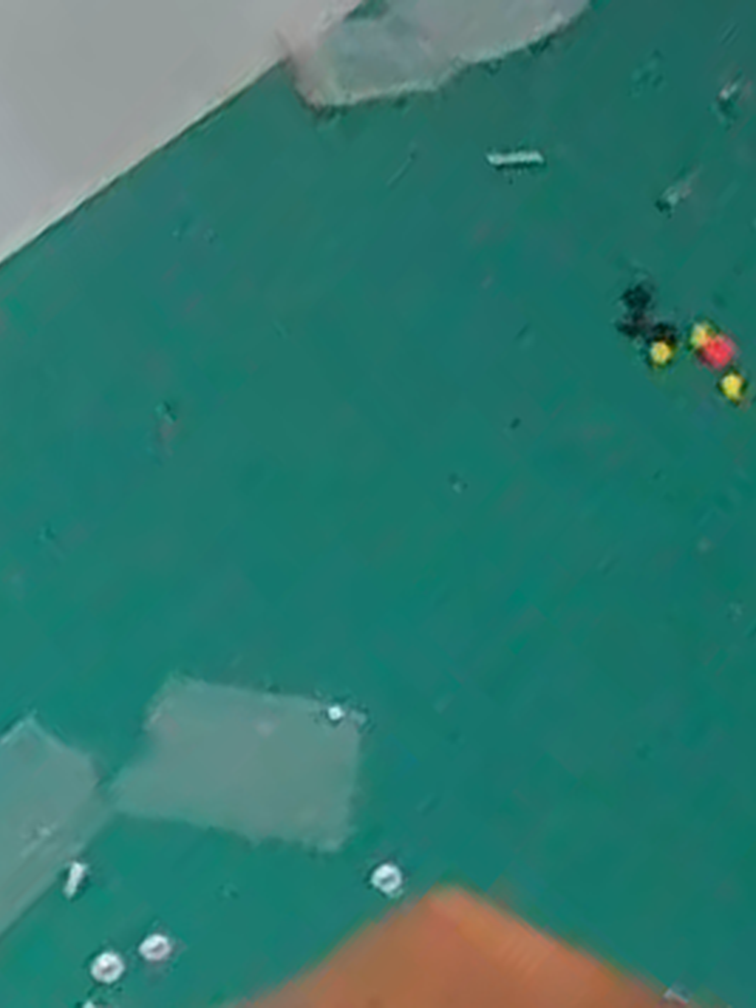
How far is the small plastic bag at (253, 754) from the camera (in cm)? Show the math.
Endpoints: (118, 773), (354, 814)
Real span ≈ 6.2 cm
Apparent span = √((354 - 118)² + (814 - 773)²) = 240 px
Focal length ≈ 1780 px
Depth = focal length · real span / apparent span = 1780 · 6.2 / 240 = 46.0 cm
